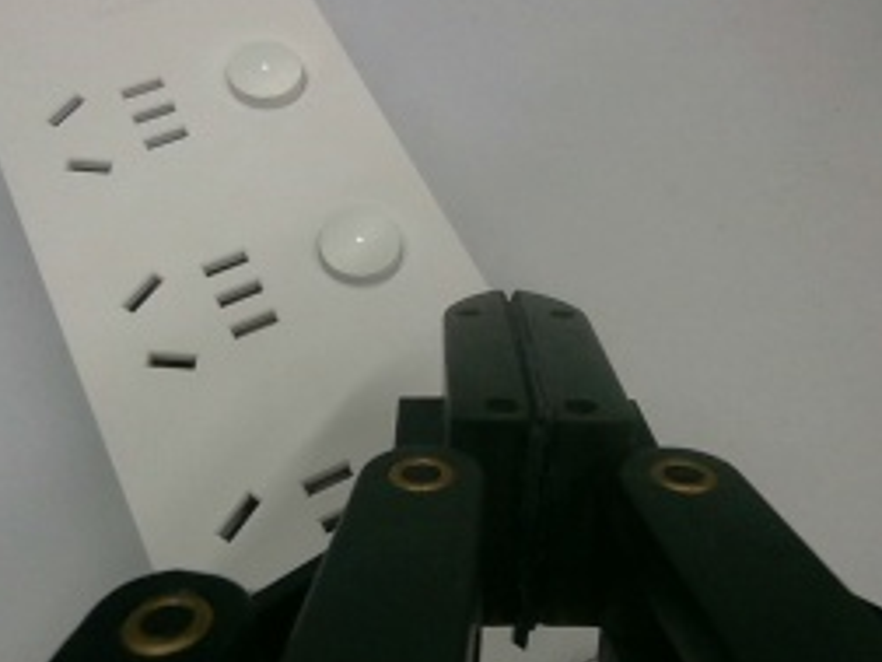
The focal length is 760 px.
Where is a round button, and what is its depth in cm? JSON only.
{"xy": [264, 71], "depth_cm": 14.5}
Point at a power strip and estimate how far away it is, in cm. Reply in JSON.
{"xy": [253, 260], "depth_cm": 13.2}
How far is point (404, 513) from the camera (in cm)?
7.1
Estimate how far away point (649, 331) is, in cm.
16.8
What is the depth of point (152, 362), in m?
0.125
